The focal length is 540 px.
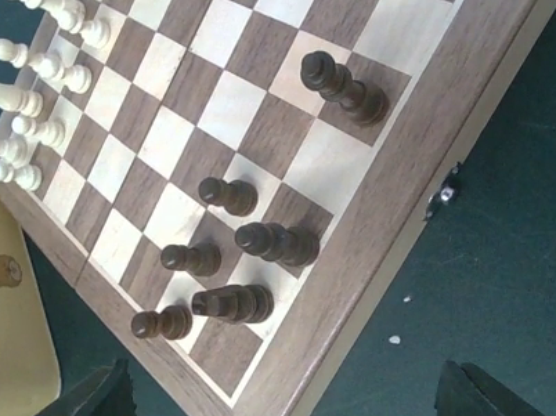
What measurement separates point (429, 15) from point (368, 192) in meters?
0.07

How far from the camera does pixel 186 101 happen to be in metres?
0.27

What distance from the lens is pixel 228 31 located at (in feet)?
0.86

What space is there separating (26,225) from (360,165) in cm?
22.3

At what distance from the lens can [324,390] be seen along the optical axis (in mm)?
234

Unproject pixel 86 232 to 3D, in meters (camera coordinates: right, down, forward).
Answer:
(-0.107, 0.014, 0.300)

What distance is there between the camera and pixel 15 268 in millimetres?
355

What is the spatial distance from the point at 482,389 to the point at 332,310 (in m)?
0.14

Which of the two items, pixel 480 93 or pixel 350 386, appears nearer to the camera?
pixel 480 93

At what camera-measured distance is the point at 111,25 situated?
1.026 feet

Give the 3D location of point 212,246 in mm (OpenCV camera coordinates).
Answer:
(-30, 18, 246)

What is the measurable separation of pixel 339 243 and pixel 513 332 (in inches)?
2.82

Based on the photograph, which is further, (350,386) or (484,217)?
(350,386)

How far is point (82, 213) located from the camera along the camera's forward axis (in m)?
0.30

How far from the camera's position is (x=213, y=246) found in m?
0.25

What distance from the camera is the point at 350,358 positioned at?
0.23 m

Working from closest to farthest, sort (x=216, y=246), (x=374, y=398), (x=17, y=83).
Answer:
(x=374, y=398) < (x=216, y=246) < (x=17, y=83)

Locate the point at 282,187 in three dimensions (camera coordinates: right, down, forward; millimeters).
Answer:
(2, -9, 233)

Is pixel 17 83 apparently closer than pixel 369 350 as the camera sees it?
No

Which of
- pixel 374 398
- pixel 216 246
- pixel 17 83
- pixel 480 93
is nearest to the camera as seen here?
pixel 480 93

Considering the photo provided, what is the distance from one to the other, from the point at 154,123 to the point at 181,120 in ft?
0.06

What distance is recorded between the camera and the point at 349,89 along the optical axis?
189mm

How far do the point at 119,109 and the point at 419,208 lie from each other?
17.7cm
